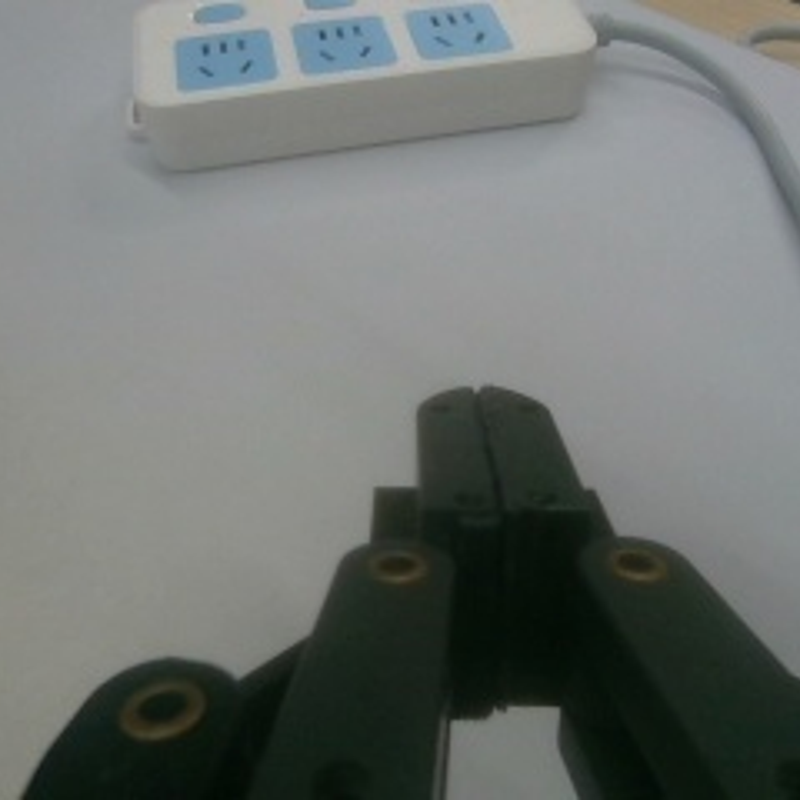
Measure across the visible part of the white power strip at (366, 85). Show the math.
Real span ≈ 16.2 cm
Edges: (135, 85), (585, 85)
Span in the image = 585 − 135 = 450 px
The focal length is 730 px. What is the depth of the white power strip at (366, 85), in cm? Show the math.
Depth = focal length × real span ÷ span in the image = 730 × 16.2 ÷ 450 = 26.3 cm
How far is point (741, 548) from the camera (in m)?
0.187
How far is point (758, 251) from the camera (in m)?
0.247
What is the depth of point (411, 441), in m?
0.204
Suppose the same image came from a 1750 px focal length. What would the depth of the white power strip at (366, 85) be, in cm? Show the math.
Depth = focal length × real span ÷ span in the image = 1750 × 16.2 ÷ 450 = 63.0 cm
